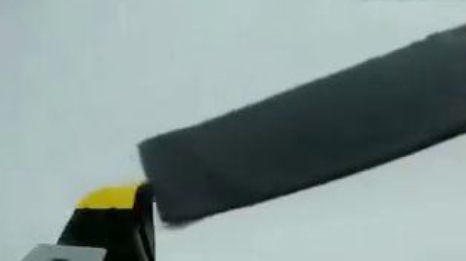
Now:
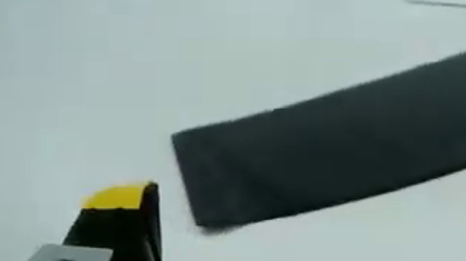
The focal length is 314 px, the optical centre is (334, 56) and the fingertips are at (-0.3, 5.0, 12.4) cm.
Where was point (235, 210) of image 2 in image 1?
[198, 205]
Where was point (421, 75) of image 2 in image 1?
[369, 68]
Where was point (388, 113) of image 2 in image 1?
[337, 107]
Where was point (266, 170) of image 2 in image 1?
[225, 168]
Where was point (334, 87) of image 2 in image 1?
[289, 85]
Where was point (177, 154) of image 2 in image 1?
[142, 160]
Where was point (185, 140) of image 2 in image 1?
[152, 146]
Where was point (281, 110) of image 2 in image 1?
[240, 111]
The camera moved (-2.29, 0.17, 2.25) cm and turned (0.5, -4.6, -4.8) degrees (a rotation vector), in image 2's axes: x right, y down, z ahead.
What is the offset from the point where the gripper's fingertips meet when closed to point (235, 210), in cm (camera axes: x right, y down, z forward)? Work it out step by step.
Same point in image 1: (198, 205)
Lens distortion: too large to triangulate
Depth by eye ≈ 15.8 cm
Right of the camera ≈ -5.7 cm
Down from the camera ≈ 8.9 cm
Offset = (right, down, depth) - fingertips = (-5.7, 8.9, 15.8) - (-0.3, 5.0, 12.4) = (-5.4, 3.9, 3.4) cm
Would closing now pinch that exact spot? no
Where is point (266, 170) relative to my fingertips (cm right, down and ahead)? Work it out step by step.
Same point in image 1: (225, 168)
Lens distortion: too large to triangulate
Depth by eye ≈ 18.7 cm
Right of the camera ≈ -4.3 cm
Down from the camera ≈ 7.3 cm
Offset = (right, down, depth) - fingertips = (-4.3, 7.3, 18.7) - (-0.3, 5.0, 12.4) = (-4.0, 2.3, 6.3) cm
Would closing now pinch that exact spot? no
